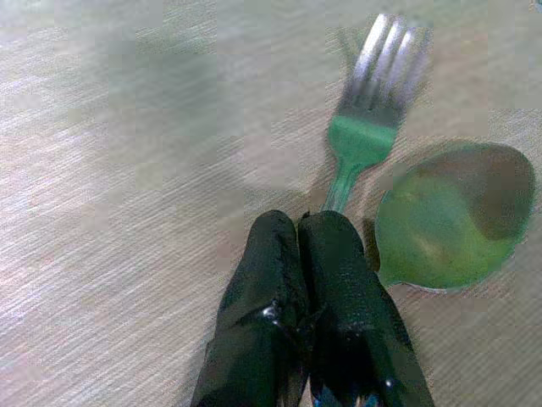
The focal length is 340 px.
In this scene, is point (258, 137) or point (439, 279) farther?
point (258, 137)

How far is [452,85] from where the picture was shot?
0.13m

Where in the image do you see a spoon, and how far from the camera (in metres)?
[454, 212], 0.110 metres

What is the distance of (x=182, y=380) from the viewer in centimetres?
9.1

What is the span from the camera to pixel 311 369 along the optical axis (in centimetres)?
6.6

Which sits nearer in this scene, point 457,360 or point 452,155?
point 457,360

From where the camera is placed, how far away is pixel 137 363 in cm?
9.2

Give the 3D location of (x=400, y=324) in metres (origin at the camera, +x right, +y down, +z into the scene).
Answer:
(0.023, 0.023, 0.062)

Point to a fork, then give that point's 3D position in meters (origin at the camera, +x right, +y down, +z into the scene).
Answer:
(365, 144), at (0.032, -0.019, 0.118)

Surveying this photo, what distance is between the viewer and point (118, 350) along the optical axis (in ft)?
0.30

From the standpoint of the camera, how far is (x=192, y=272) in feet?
0.34

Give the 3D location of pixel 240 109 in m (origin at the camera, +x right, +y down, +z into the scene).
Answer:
(-0.011, -0.033, 0.127)

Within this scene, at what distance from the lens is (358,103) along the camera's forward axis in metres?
0.13

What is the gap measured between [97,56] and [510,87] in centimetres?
16.4

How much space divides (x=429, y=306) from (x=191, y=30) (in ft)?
0.45

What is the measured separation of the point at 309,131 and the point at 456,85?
0.205 ft

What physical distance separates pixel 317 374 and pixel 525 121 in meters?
0.12

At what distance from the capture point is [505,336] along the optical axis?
0.326ft
